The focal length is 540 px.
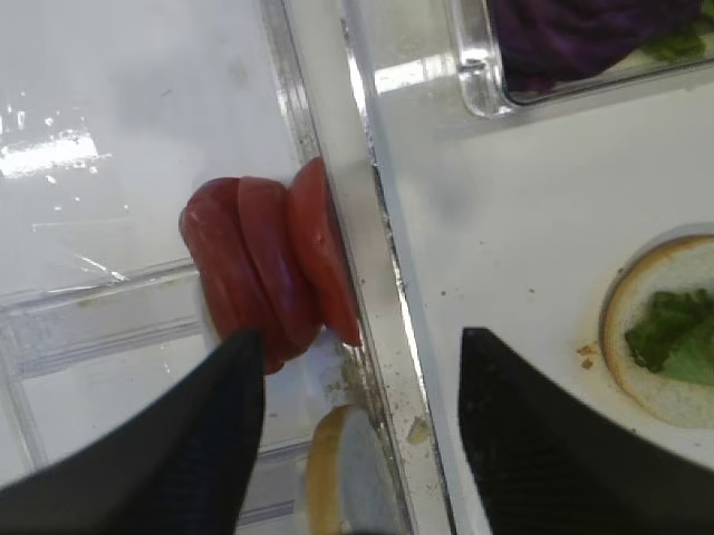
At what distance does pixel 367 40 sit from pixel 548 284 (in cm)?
14.1

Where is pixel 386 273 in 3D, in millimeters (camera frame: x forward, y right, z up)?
(260, 14, -15)

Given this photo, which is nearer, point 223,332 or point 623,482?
point 623,482

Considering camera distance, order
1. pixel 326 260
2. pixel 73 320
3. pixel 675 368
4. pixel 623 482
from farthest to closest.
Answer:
pixel 73 320, pixel 675 368, pixel 326 260, pixel 623 482

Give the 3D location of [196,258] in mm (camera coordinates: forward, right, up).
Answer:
(201, -59, -6)

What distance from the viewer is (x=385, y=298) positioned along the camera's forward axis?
0.859ft

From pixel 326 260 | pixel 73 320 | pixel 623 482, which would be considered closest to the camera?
pixel 623 482

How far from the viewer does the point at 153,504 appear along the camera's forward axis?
0.061 meters

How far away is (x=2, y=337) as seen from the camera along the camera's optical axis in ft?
0.854

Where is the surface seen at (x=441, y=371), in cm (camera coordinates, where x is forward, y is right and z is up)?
(26.6, 4.0, -6.3)

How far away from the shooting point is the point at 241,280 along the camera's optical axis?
19.6 cm

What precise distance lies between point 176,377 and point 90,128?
0.402 feet

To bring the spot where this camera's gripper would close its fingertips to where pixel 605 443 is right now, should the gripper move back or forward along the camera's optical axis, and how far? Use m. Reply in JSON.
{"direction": "back", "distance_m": 0.048}

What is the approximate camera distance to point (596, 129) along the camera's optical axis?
0.826ft

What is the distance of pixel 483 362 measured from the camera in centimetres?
10.0

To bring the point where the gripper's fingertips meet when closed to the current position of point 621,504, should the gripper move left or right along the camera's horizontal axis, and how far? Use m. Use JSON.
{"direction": "right", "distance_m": 0.026}

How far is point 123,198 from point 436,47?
159mm

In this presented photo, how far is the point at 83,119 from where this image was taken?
0.249m

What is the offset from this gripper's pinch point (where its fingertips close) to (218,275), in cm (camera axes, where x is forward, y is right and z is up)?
(7.6, -5.1, 1.6)

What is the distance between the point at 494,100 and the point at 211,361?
0.148 m

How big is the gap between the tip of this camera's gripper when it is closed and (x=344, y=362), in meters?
0.151

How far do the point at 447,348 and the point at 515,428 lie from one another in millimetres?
182

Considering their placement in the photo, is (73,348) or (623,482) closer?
(623,482)

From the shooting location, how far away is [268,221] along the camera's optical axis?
19.9cm

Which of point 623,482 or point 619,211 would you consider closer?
point 623,482

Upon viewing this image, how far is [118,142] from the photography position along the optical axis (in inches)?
9.86

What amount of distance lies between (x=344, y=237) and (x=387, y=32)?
0.310 ft
